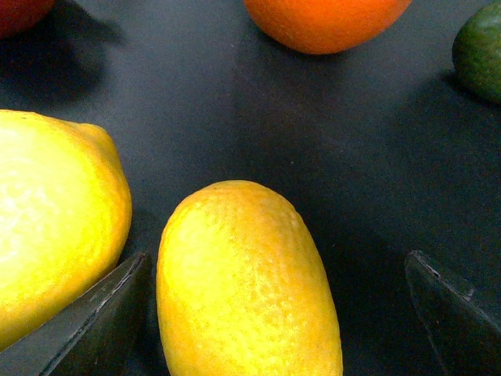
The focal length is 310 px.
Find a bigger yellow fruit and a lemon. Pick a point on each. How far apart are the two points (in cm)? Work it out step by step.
Bigger yellow fruit: at (46, 227), depth ≈ 7.3 cm
Lemon: at (246, 281), depth ≈ 7.6 cm
Gap across the image ≈ 4.9 cm
Depth gap = 7.6 − 7.3 = 0.3 cm
Straight-line distance = √(gap across the image² + depth gap²) = √(4.9² + 0.3²) = 4.9 cm
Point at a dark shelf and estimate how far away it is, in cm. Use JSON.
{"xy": [312, 133], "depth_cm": 16.0}
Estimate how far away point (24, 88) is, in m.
0.146
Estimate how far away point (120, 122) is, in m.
0.146
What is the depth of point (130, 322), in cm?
8.6
